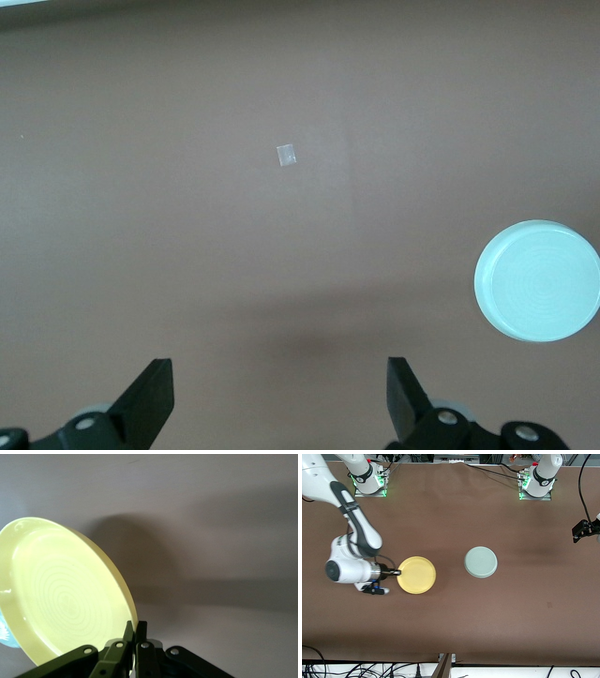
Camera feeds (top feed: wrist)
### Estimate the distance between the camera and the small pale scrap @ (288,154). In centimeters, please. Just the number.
53.8

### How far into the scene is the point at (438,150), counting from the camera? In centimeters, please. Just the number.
52.5

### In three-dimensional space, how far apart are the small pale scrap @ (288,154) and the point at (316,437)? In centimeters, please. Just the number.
43.6

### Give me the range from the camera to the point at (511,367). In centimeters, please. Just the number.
53.9

